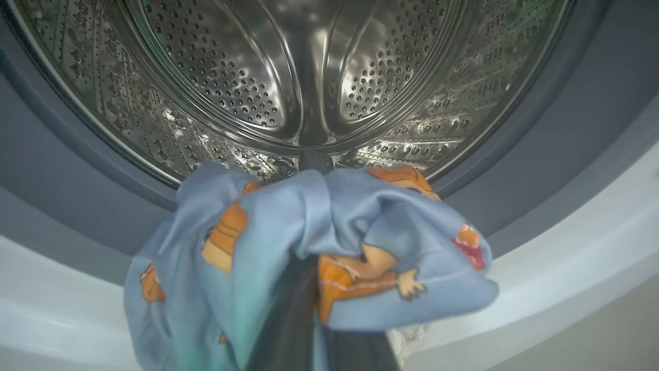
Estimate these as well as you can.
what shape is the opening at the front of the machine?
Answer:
the opening is round.
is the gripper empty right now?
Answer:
no, it's holding fabric
The grey seal at column 62, row 180 — depth? Answer in inches.
Answer:
4.4
the steel drum at column 231, row 78 or the spot at column 497, row 178 nearer to camera
Answer:
spot at column 497, row 178
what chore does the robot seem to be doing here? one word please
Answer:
laundry
So how far is the spot at column 479, row 24 from the grey seal at column 62, row 180? Answer in inches.
Answer:
18.4
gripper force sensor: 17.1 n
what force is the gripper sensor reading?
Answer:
17.1 n
